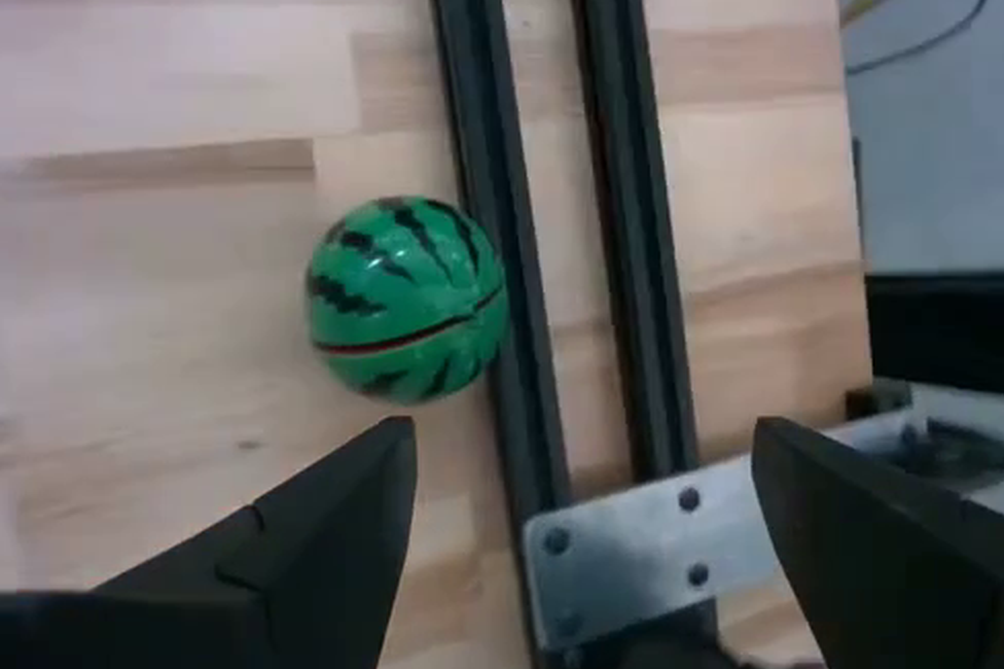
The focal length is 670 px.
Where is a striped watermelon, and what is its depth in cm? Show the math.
Position in the image: (404, 278)
Edge pixels: (407, 198), (407, 402)
Apparent span = 402 - 198 = 204 px
Physical span ≈ 5.9 cm
Distance = focal length · physical span / apparent span = 670 · 5.9 / 204 = 19.4 cm
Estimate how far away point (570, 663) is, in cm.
24.1
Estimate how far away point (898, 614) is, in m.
0.074
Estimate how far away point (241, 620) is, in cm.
5.3
